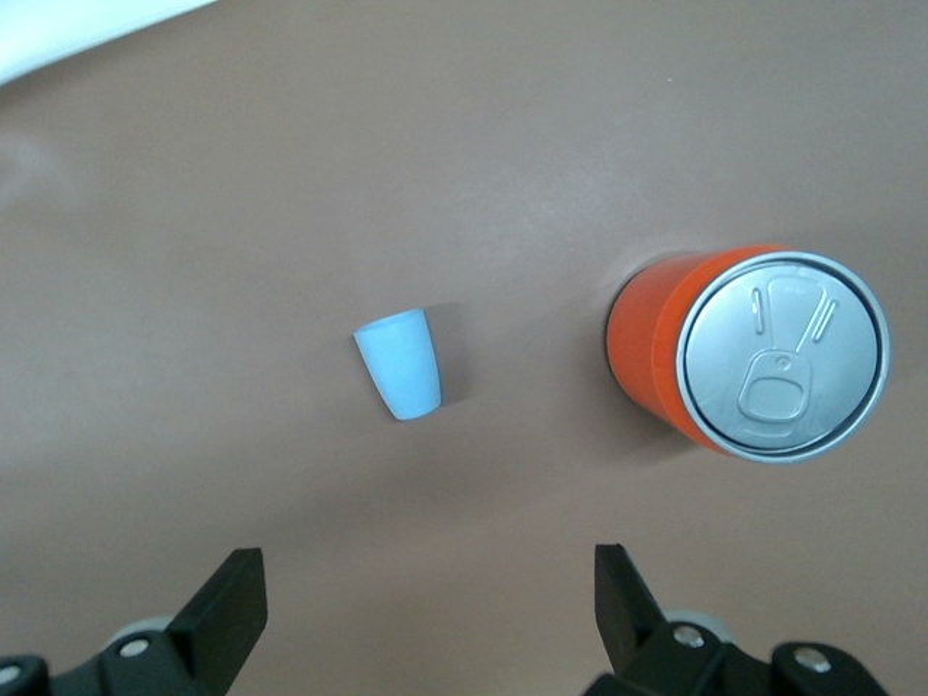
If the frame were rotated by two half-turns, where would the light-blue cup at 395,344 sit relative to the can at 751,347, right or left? left
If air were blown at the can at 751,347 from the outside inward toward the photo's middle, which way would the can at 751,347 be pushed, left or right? left
